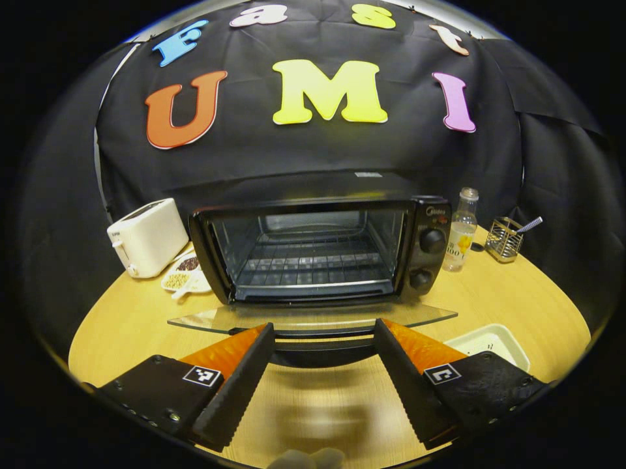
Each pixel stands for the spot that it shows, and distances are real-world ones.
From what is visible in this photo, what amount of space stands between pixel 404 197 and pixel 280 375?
10.99 inches

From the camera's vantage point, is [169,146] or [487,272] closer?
[487,272]

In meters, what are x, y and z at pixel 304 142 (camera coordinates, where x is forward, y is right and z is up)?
(0.516, -0.025, 0.282)

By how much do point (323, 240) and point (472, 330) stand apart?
330mm

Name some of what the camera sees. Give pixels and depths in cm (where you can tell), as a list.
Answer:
- white toaster (147,236): 34.3 cm
- utensil (530,226)
- clear bottle (461,231)
- black electric oven (328,251): 37.4 cm

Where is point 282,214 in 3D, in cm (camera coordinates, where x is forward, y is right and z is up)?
(21.6, -3.2, 2.4)

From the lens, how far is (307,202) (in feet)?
0.697

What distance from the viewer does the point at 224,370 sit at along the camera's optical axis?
76 mm

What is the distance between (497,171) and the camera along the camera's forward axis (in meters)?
0.531

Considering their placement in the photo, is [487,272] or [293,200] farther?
[487,272]

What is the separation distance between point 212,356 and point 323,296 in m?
0.199

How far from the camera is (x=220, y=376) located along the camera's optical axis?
66mm

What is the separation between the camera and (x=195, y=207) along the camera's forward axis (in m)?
0.544

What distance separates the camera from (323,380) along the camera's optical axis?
0.598 ft

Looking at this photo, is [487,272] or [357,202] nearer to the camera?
[357,202]

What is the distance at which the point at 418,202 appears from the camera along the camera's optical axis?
0.205m

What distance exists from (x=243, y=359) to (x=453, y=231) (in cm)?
37.2

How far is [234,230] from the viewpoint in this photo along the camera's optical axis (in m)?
0.296
